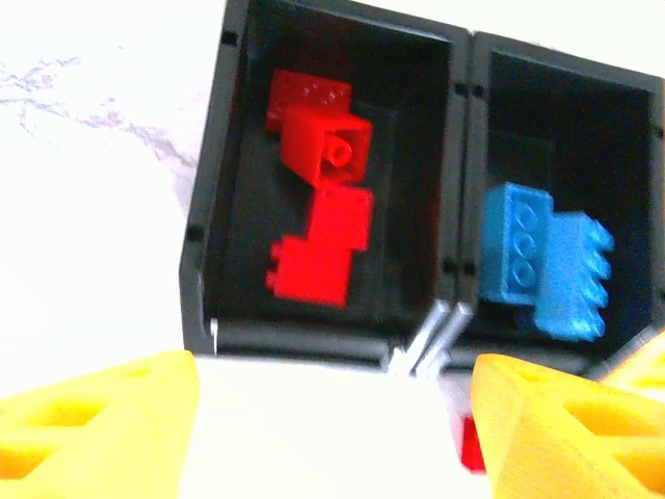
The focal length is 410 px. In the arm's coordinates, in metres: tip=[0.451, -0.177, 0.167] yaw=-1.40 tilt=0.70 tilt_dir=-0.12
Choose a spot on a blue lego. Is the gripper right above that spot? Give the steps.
Blue lego: pixel (517, 212)
Where the gripper would land: (284, 338)
Offset right in the picture ≈ 0.130 m
Offset up in the picture ≈ 0.069 m
Picture right, in the arm's axes = (cos(yaw), sin(yaw)) = (cos(-1.40), sin(-1.40)) = (0.170, -0.985)
Picture up, in the arm's axes = (-sin(yaw), cos(yaw)) = (0.985, 0.170)
Move = offset right × picture right + offset up × picture up = 0.130 × (0.170, -0.985) + 0.069 × (0.985, 0.170) = (0.090, -0.116) m
New position = tip + move = (0.451, -0.177) + (0.090, -0.116) = (0.541, -0.293) m
Distance to move = √(0.090² + (-0.116)²) = 0.147 m
Lined up (within 0.02 m)? 0.147 ≥ 0.02, so no
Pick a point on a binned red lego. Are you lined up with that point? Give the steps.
Binned red lego: pixel (292, 87)
Where the gripper would land: (284, 338)
Offset right in the picture ≈ 0.003 m
Offset up in the picture ≈ 0.144 m
Picture right, in the arm's axes = (cos(yaw), sin(yaw)) = (cos(-1.40), sin(-1.40)) = (0.170, -0.985)
Picture up, in the arm's axes = (-sin(yaw), cos(yaw)) = (0.985, 0.170)
Move = offset right × picture right + offset up × picture up = 0.003 × (0.170, -0.985) + 0.144 × (0.985, 0.170) = (0.142, 0.022) m
New position = tip + move = (0.451, -0.177) + (0.142, 0.022) = (0.593, -0.155) m
Distance to move = √(0.142² + 0.022²) = 0.144 m
Lined up (within 0.02 m)? 0.144 ≥ 0.02, so no
